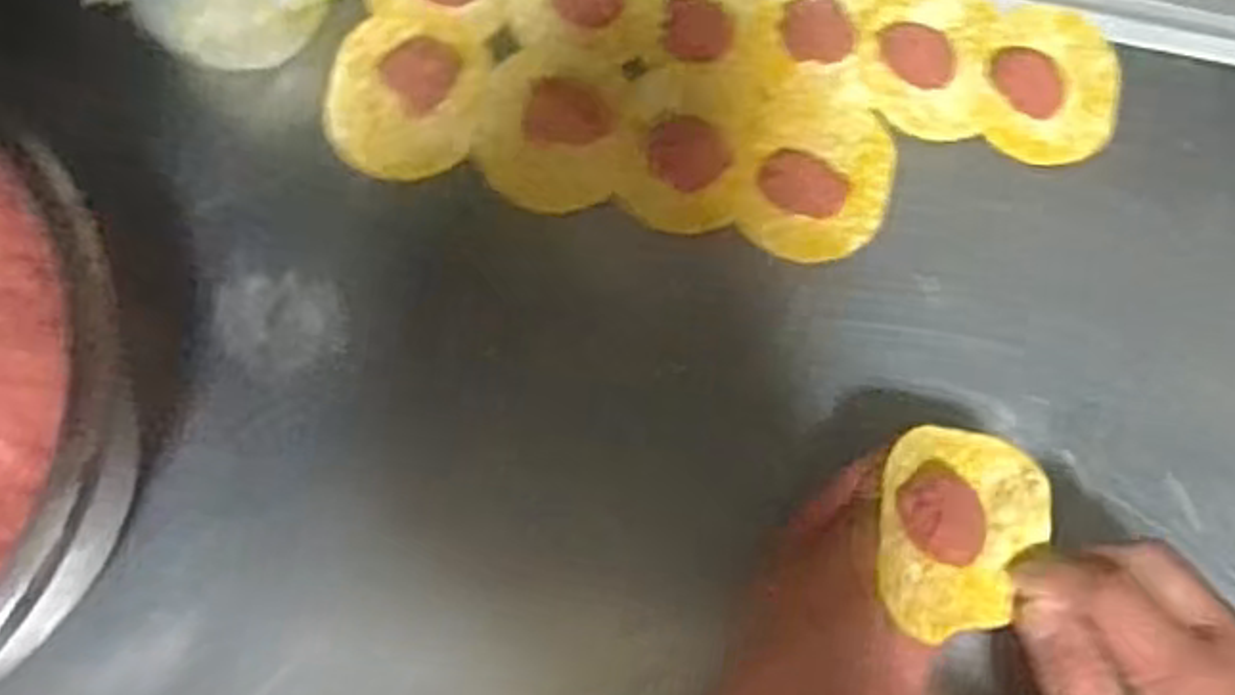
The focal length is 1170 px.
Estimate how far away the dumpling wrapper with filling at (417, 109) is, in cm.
57.3
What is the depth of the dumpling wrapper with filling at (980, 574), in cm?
45.7
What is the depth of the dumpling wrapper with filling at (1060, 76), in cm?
59.9
